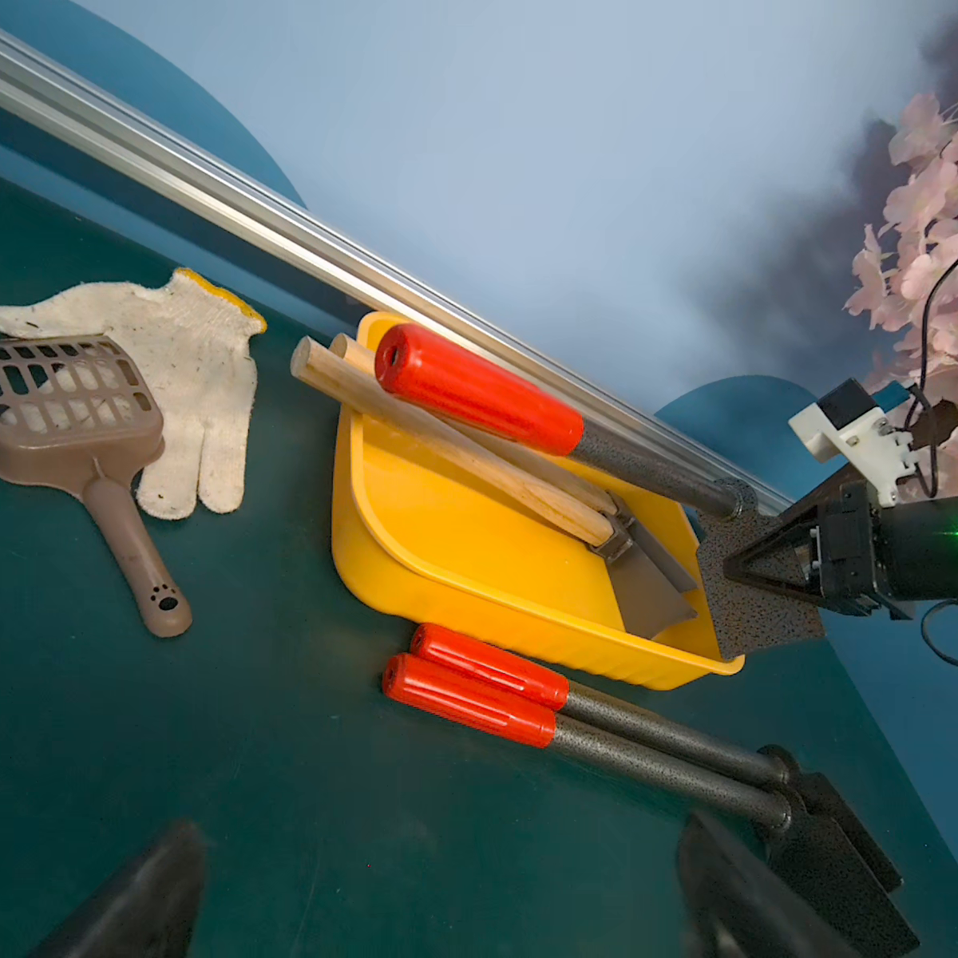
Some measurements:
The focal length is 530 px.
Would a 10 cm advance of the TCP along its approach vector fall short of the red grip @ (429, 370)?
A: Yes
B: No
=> A: Yes
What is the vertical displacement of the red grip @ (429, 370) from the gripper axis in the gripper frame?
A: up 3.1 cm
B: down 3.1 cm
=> A: up 3.1 cm
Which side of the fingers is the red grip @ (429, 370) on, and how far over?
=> left 0.4 cm
